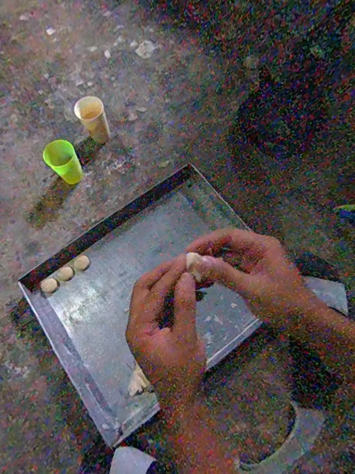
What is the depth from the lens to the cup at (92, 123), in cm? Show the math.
Edges: (80, 98), (109, 139)
Physical size across the view ≈ 13.7 cm
Size in the image = √((109 - 80)² + (139 - 98)²) = 50 px
Focal length ≈ 290 px
Distance from the camera = focal length · physical size / size in the image = 290 · 13.7 / 50 = 79.5 cm
